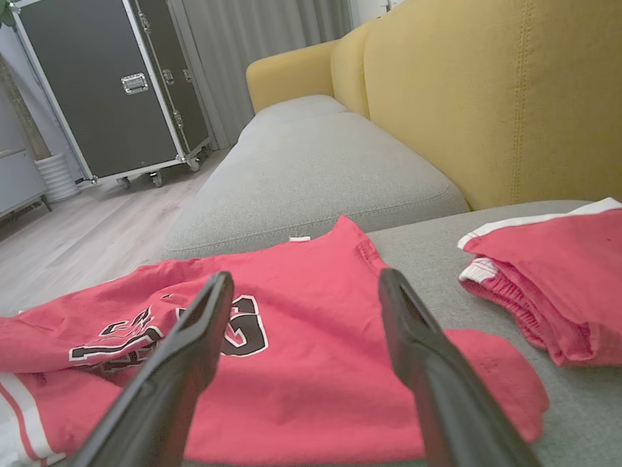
Operator: What's the distance between the black flight case located at x=110, y=78 and the jersey located at x=286, y=371, in centimetres?
Robot: 270 centimetres
Operator: Between the jersey located at x=286, y=371 and the black flight case located at x=110, y=78, which is further from where the shot was taken?
Robot: the black flight case
Operator: Measured from the camera, is the spot at x=160, y=371 farther than the spot at x=157, y=66? Return a boolean.
Robot: false
Operator: Estimate the distance that separates the spot at x=466, y=264 and the spot at x=215, y=113. I need it in centimetres.
Robot: 358 centimetres
Operator: From the camera's point of view, how much farther is the spot at x=215, y=113 than the spot at x=580, y=224, in centimetres?
Robot: 325 centimetres
Operator: The spot at x=227, y=4 — depth, in centimetres?
Robot: 319 centimetres
Operator: What is the distance between the camera and the spot at x=103, y=90, in centimetres?
Robot: 235 centimetres
